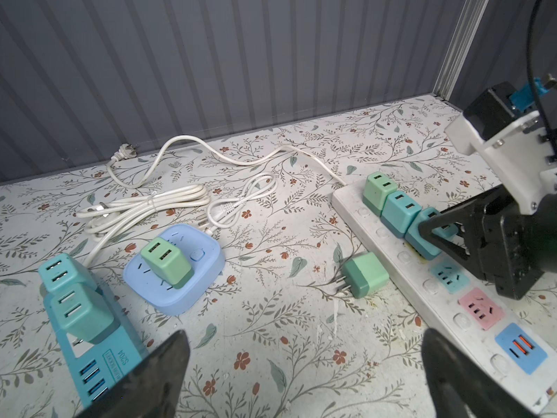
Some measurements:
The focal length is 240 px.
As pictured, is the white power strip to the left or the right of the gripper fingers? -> Right.
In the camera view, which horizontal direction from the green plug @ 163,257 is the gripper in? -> Right.
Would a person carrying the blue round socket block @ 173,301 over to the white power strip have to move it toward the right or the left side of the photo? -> Right.
